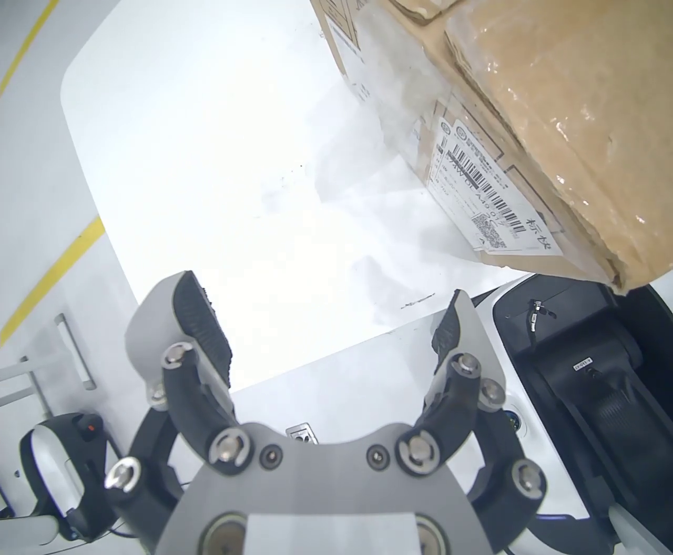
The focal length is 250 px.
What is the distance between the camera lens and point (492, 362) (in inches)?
3.55

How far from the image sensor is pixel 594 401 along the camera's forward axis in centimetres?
47.8

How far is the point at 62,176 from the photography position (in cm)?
126.5

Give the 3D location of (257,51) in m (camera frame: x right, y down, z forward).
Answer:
(-0.080, -0.261, 0.272)

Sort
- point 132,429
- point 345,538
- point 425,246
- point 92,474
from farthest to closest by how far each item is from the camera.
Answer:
point 132,429, point 92,474, point 425,246, point 345,538

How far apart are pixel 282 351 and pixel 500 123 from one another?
29.2 centimetres

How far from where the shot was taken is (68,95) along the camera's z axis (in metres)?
0.365

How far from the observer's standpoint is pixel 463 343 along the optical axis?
0.095m

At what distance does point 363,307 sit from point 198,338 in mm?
203

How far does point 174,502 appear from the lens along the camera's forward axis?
0.063 metres

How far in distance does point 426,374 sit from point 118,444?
1710 mm

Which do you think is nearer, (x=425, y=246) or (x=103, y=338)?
(x=425, y=246)

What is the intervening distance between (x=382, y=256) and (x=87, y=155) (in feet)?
1.560

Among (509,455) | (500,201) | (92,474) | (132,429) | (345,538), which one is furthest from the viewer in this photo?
(132,429)

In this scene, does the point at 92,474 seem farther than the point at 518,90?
Yes

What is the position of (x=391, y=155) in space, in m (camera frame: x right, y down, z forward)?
(0.065, -0.125, 0.248)

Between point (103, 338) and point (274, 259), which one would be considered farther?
point (103, 338)

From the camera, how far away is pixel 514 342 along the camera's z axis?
0.528m

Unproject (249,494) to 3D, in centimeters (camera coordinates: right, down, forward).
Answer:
(-1.7, 4.5, 5.1)

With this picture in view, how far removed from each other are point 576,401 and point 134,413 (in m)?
1.804

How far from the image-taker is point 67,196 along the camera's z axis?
126.6 centimetres

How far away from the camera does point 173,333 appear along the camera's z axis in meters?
0.089

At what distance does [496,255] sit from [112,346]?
171.1cm
